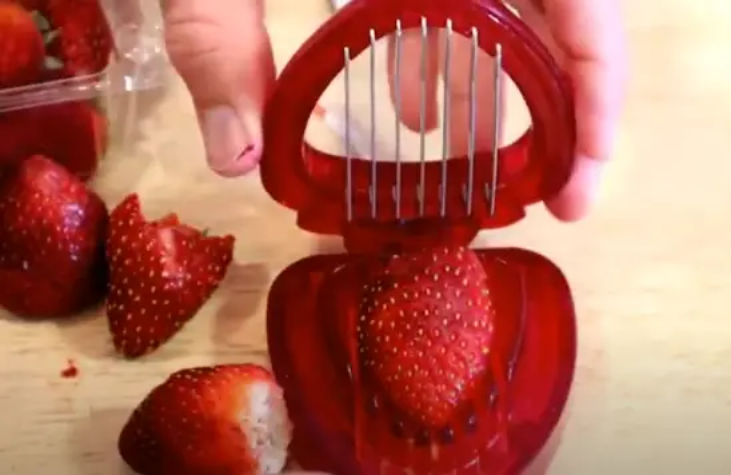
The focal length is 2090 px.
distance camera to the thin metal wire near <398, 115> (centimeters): 52.2
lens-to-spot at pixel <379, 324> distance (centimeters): 54.4
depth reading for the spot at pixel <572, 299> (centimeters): 57.0
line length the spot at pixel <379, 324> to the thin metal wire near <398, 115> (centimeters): 5.8
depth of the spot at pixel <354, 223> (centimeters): 55.3
